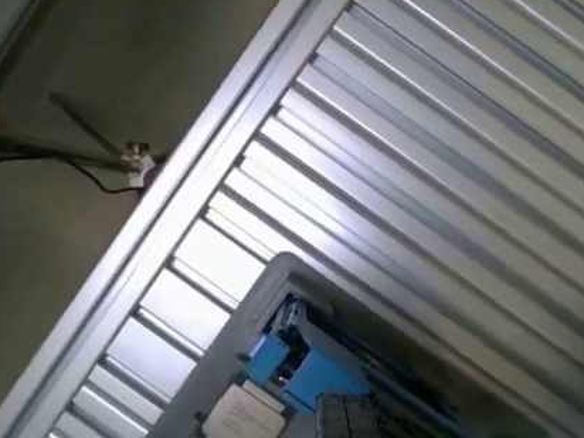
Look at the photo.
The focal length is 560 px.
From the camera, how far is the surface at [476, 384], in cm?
Approximately 35.2 cm.
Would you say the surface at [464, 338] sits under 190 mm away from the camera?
No.
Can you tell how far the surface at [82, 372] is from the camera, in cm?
Approximately 36.2 cm.
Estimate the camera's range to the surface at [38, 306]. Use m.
Approximately 1.213 m.
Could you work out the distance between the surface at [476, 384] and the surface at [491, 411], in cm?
Approximately 2.0 cm.
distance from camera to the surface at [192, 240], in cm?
Approximately 36.1 cm.
